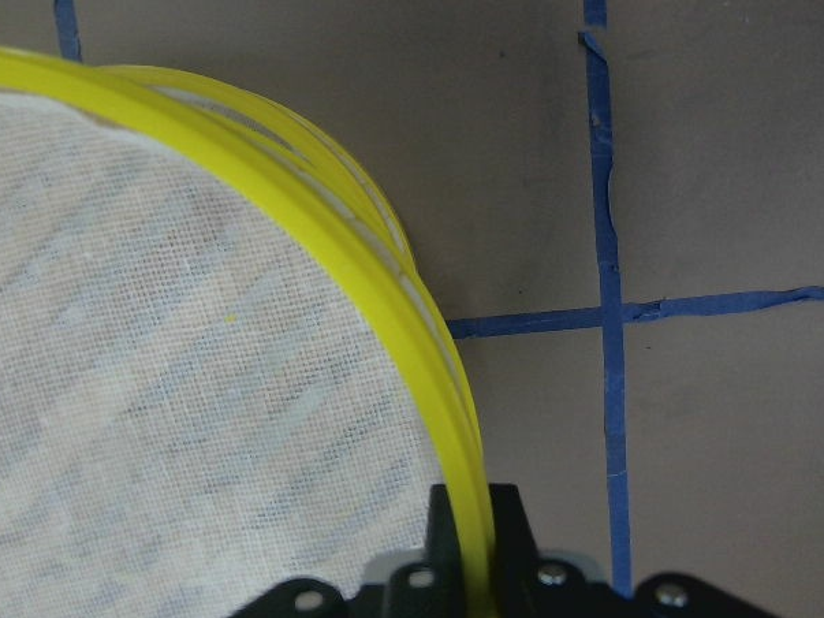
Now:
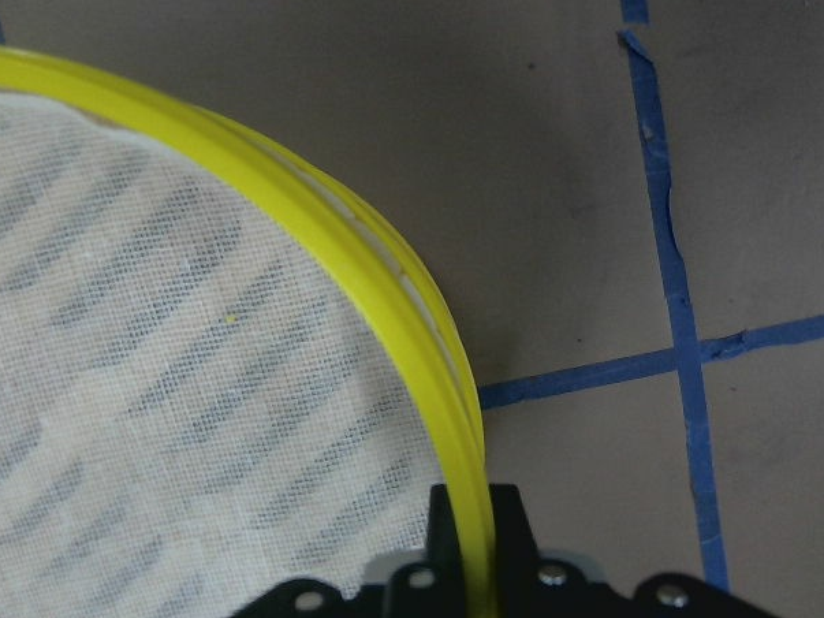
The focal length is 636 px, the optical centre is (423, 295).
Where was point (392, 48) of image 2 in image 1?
[386, 29]
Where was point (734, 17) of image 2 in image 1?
[681, 27]
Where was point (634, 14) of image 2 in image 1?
[594, 18]
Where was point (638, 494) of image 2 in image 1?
[559, 427]
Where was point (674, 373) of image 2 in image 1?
[599, 329]
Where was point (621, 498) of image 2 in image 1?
[543, 429]
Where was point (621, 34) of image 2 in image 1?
[581, 35]
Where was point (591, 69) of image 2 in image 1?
[552, 61]
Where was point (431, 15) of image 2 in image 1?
[421, 4]
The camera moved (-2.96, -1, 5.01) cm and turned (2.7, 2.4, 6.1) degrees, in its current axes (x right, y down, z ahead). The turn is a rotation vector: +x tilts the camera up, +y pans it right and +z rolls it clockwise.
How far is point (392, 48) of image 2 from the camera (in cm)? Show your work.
In image 1: (386, 29)
Lens distortion: small
Corrected for the turn = (386, 29) rotated by (-2.7, -2.4, -6.1) degrees = (334, 69)
Shift in x = 334 − 392 = -58 px
Pixels from centre = 334 − 423 = -89 px
Depth = (focal length × move right − pixels from centre × move ahead) ÷ shift = (636 × (-2.96) − (-89) × 5.01) ÷ (-58) = (-1882.56 − (-445.89)) ÷ (-58) = -1436.67 ÷ (-58) = 24.8 cm
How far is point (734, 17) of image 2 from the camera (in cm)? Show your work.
In image 1: (681, 27)
Lens distortion: small
Corrected for the turn = (681, 27) rotated by (-2.7, -2.4, -6.1) degrees = (619, 42)
Shift in x = 619 − 734 = -115 px
Pixels from centre = 619 − 423 = 196 px
Depth = (focal length × move right − pixels from centre × move ahead) ÷ shift = (636 × (-2.96) − 196 × 5.01) ÷ (-115) = (-1882.56 − 981.96) ÷ (-115) = -2864.52 ÷ (-115) = 24.9 cm
